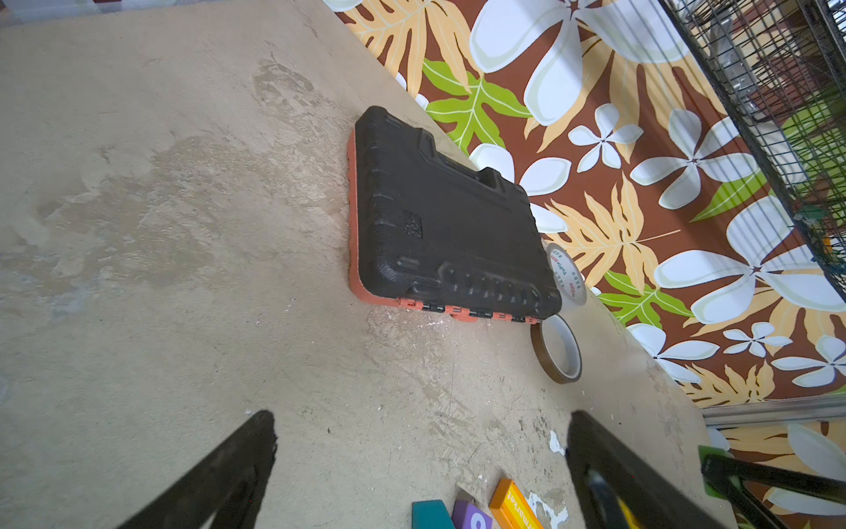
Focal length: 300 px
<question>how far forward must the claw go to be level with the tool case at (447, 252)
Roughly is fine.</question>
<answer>~7 inches</answer>
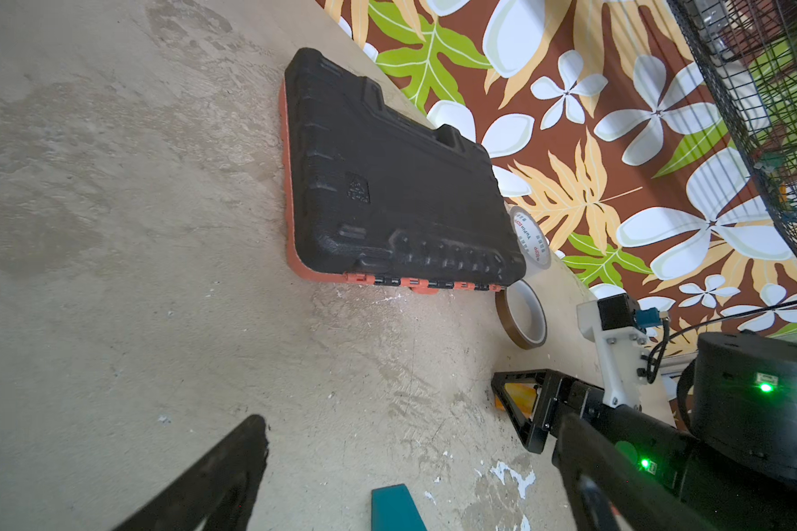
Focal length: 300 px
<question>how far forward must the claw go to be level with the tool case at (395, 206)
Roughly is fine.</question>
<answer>~7 inches</answer>
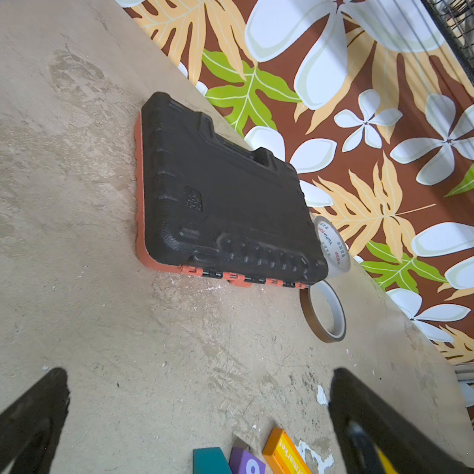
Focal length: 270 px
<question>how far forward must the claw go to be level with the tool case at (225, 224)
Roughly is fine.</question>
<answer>~7 inches</answer>
